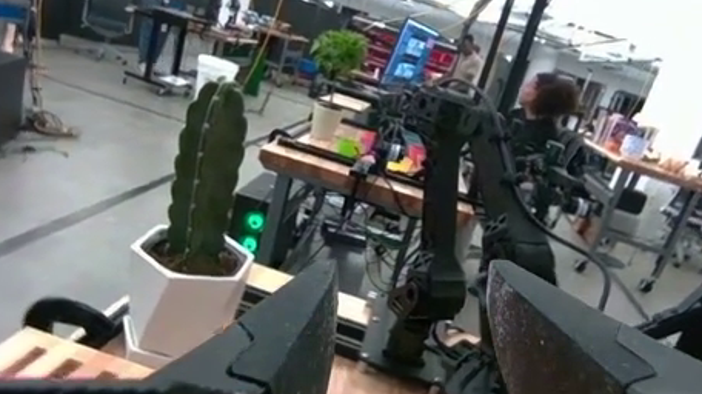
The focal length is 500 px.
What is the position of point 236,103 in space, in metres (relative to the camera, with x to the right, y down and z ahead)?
(-0.121, -0.098, 0.533)

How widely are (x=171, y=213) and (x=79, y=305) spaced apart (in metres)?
0.169

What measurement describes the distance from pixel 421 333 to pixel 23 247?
2341mm

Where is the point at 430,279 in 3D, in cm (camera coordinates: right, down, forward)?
(10.8, 11.2, 67.3)

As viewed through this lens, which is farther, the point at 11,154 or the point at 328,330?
the point at 11,154

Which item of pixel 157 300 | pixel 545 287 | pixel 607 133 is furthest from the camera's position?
pixel 607 133

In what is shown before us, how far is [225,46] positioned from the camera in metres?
5.614

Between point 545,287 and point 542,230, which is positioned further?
point 542,230

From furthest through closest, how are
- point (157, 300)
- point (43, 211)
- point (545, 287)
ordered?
1. point (43, 211)
2. point (157, 300)
3. point (545, 287)

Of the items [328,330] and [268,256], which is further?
[268,256]

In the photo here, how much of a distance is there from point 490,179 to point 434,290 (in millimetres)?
168

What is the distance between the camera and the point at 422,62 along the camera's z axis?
3.065m

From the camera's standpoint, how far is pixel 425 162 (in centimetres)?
71.9

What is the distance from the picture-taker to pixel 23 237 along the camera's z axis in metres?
2.463

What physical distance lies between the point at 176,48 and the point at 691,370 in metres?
6.293

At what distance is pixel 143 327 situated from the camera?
0.592m

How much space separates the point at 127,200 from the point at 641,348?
3.400 m

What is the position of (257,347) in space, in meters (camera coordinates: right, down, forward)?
(-0.012, 0.020, 0.066)

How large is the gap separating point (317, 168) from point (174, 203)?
1.237 metres

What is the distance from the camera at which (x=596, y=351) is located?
0.064 meters

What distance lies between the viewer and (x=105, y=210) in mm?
2958

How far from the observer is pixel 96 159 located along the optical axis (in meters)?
3.646

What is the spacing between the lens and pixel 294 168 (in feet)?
5.986
